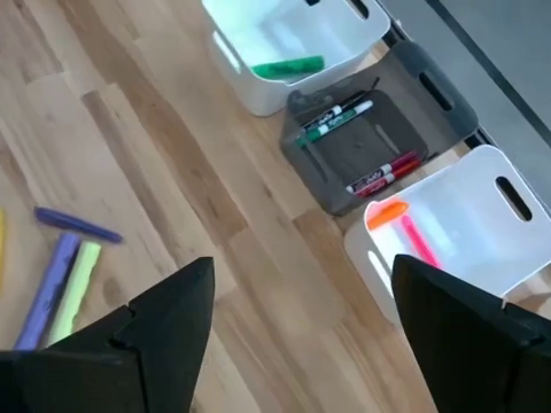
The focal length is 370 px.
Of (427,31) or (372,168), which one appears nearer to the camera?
(372,168)

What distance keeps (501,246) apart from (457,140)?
13.9 cm

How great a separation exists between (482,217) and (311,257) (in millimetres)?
222

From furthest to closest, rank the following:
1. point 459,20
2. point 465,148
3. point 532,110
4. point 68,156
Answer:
1. point 459,20
2. point 532,110
3. point 465,148
4. point 68,156

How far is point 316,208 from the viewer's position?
1.432 ft

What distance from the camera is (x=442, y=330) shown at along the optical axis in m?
0.081

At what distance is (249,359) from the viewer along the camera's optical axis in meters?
0.368

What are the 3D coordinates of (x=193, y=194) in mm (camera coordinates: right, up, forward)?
(-91, 13, 412)

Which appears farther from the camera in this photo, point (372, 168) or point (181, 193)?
point (372, 168)

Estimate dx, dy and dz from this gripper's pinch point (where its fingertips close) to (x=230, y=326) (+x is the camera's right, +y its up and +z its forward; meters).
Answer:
(-0.056, -0.103, 0.266)

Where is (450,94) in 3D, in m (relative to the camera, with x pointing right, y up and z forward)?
(0.205, 0.131, 0.436)

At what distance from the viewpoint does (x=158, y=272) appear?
37.8cm

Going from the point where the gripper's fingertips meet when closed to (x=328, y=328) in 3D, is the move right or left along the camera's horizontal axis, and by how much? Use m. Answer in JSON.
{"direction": "right", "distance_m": 0.047}

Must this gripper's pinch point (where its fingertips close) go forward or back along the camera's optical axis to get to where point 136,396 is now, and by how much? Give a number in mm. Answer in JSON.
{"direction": "back", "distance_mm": 51}

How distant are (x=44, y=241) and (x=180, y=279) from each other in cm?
34.8

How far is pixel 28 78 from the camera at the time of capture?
417mm

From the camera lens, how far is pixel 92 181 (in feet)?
1.294

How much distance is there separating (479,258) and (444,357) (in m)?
0.425

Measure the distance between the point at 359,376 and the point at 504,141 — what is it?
1704mm

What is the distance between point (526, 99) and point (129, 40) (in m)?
1.986

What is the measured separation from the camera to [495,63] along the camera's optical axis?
6.112ft

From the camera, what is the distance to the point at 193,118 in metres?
0.443

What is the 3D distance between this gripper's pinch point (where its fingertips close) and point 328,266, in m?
0.315

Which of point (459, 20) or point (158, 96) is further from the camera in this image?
point (459, 20)

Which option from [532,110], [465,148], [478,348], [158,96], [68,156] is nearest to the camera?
[478,348]

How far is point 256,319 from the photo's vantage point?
15.05 inches

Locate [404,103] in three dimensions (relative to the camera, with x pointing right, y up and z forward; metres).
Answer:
(0.171, 0.136, 0.493)
